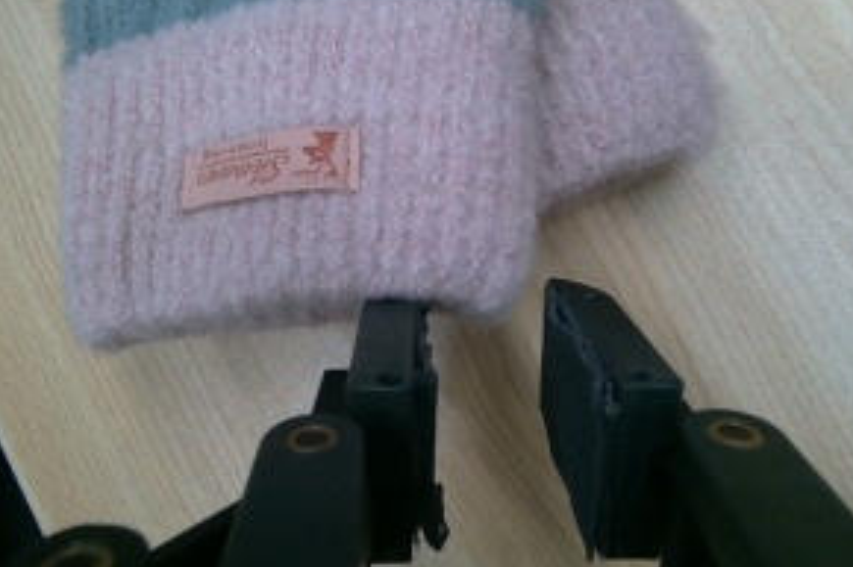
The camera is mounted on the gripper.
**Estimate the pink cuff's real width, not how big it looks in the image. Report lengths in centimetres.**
The true width of the pink cuff is 5.6 cm.

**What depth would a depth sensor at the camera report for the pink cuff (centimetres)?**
The range from the camera to the pink cuff is 10.6 cm.

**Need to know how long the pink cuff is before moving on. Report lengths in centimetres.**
Taking its longest dimension, the pink cuff measures about 8.1 cm.

